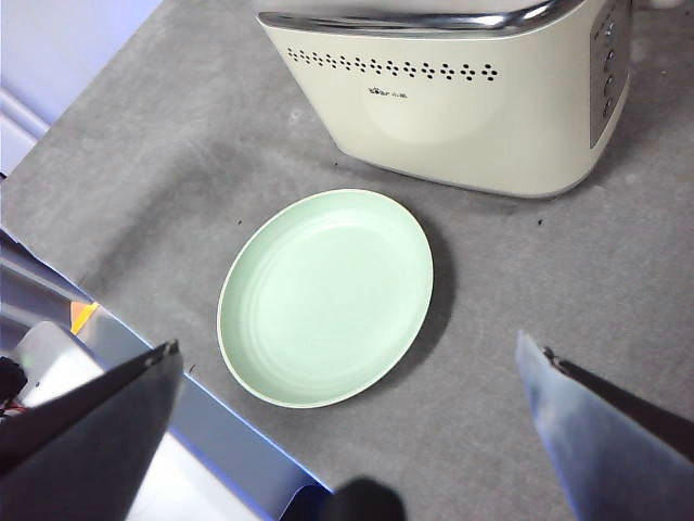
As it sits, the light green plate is 2.2 cm tall.
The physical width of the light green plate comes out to 19.5 cm.
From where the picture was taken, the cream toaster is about 29.6 cm away.
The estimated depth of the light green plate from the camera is 42.2 cm.
